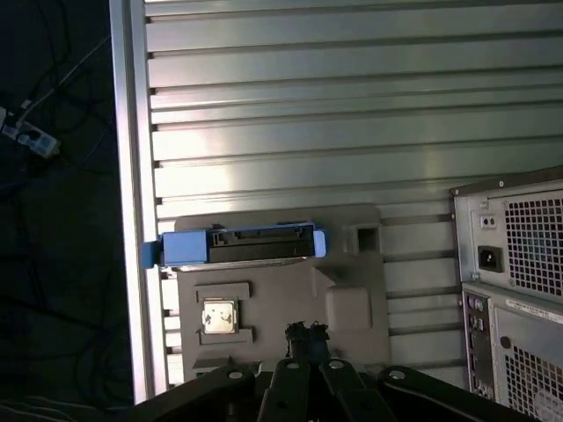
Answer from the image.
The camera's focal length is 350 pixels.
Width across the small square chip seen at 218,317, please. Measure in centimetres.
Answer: 3.7 cm
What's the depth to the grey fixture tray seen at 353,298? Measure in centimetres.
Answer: 22.9 cm
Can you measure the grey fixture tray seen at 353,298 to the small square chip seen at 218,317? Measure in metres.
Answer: 0.170 m
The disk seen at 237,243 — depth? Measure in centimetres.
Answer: 21.8 cm
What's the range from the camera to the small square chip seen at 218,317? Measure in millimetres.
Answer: 349 mm
